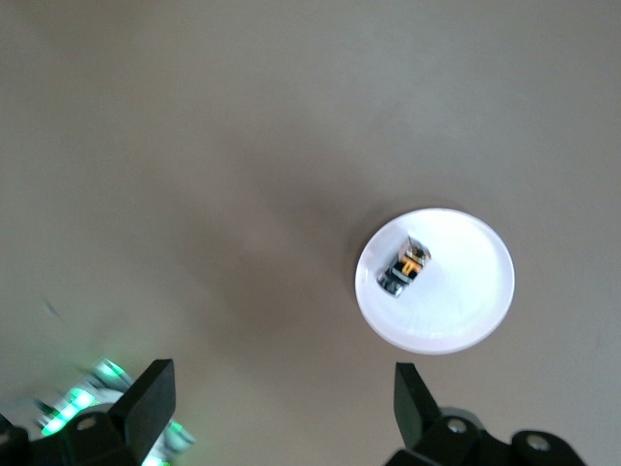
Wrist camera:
Is it the case that the spot at pixel (550, 17) lies farther from the camera than the spot at pixel (369, 401)? Yes or no?
Answer:
No.
So how far is the spot at pixel (550, 17) from the spot at pixel (574, 296)? Tell me briefly.
Answer:
About 0.309 m.
The spot at pixel (506, 312) is how far from the spot at pixel (361, 346)? Tell me briefly.
Answer:
~0.185 m
